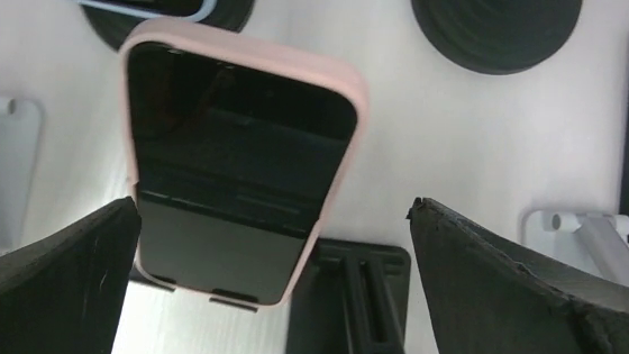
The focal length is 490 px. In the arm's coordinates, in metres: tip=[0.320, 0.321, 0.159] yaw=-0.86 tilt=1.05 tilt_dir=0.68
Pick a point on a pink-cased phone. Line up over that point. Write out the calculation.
Pink-cased phone: pixel (198, 39)
Spot straight below the gripper: (268, 212)
Offset right in the picture: about -0.020 m
Offset up in the picture: about 0.045 m
Picture right, in the arm's axes = (cos(yaw), sin(yaw)) = (cos(-0.86), sin(-0.86)) = (0.652, -0.758)
Picture up, in the arm's axes = (-sin(yaw), cos(yaw)) = (0.758, 0.652)
Move = offset right * picture right + offset up * picture up = -0.020 * (0.652, -0.758) + 0.045 * (0.758, 0.652) = (0.021, 0.044) m
New position = tip + move = (0.320, 0.321) + (0.021, 0.044) = (0.341, 0.365) m
Distance to move = sqrt(0.021^2 + 0.044^2) = 0.049 m
Lined up before the move (within 0.02 m)? 0.049 >= 0.02, so no
